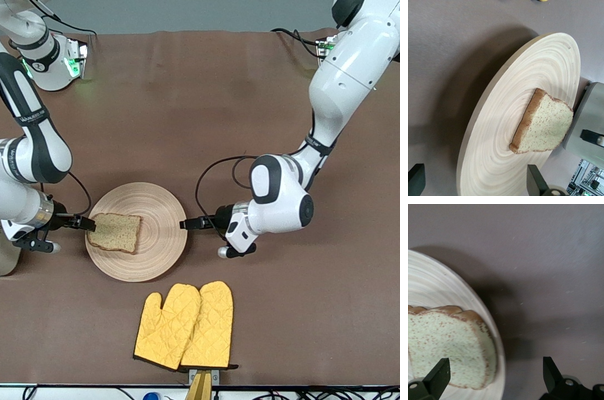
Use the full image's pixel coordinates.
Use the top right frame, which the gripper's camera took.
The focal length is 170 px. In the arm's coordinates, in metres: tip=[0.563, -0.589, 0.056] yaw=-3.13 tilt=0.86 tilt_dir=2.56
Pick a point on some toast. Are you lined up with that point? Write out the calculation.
Toast: at (543, 127)
Going straight down, the gripper lands at: (463, 163)
Offset right in the image: about 0.182 m
Offset up in the image: about -0.053 m, after correcting for the viewing angle (in raw pixels, the point is above the landing spot)
Image right, in the arm's axes = (cos(yaw), sin(yaw)) = (cos(-3.13), sin(-3.13)) = (-1.000, -0.012)
Image up, in the arm's axes = (-sin(yaw), cos(yaw)) = (0.012, -1.000)
Move = offset right * image right + offset up * image up = 0.182 * (-1.000, -0.012) + (-0.053) * (0.012, -1.000) = (-0.183, 0.051) m
Target = tip + move = (0.563, -0.589) + (-0.183, 0.051) = (0.380, -0.538) m
Distance to move = sqrt((-0.183)^2 + 0.051^2) = 0.190 m
Lined up (within 0.02 m)? 0.190 >= 0.02, so no
